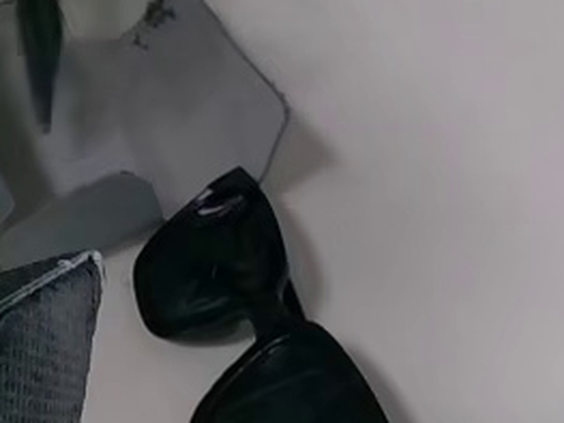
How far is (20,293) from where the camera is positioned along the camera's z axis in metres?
0.079

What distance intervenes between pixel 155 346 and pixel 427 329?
0.282 ft

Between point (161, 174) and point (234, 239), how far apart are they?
0.069m

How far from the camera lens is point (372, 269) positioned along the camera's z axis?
29.0 centimetres

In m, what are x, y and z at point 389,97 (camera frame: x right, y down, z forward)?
(0.047, -0.049, 0.365)

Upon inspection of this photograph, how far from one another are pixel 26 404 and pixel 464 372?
19.7 cm

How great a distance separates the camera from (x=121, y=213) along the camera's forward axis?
301 millimetres

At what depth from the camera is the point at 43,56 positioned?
1.078 ft

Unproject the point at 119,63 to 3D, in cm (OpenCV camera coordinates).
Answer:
(-7.1, -6.5, 37.9)

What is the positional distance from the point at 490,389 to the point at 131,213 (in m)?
0.136

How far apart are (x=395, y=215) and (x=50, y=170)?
0.431 ft

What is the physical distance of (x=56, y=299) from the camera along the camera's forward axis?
8.5 cm

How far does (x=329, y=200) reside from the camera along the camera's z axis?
0.317 m

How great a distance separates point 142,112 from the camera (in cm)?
35.1

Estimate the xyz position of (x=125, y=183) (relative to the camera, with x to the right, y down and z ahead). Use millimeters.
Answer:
(-55, -10, 305)

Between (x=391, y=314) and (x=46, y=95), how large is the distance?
0.162 metres

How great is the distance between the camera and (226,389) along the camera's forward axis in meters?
0.233

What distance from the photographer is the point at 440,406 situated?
247 mm
